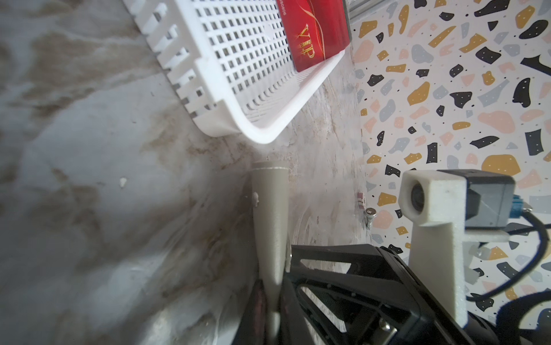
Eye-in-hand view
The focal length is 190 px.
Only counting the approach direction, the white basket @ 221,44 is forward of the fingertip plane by 83 millimeters.
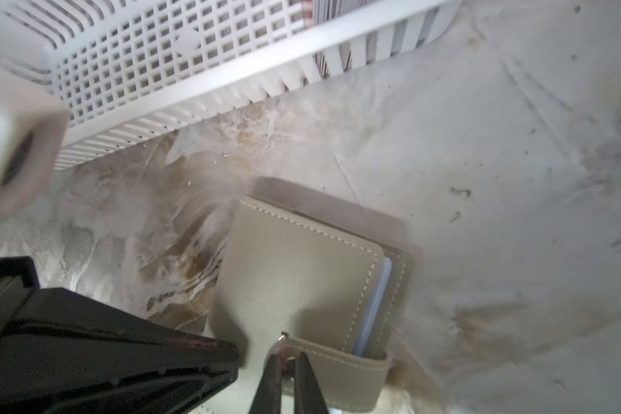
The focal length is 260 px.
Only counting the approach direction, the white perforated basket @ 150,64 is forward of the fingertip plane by 111 millimeters.
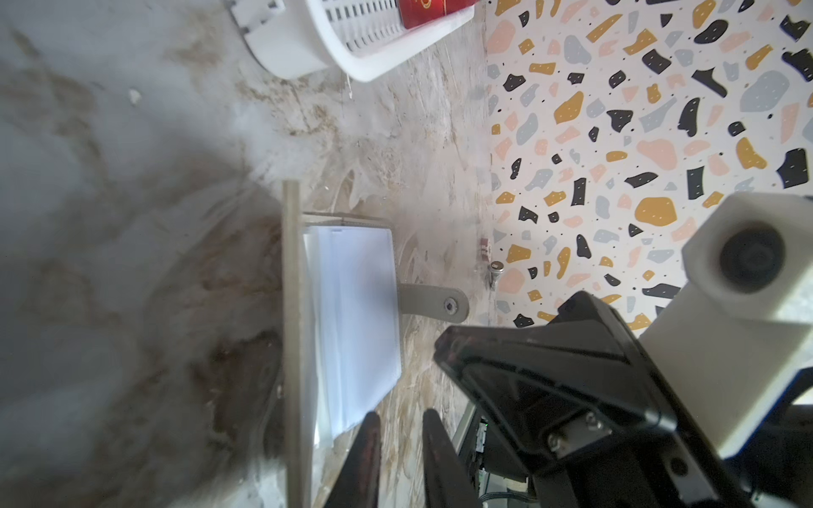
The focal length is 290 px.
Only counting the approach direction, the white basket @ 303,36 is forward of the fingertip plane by 48 millimeters.
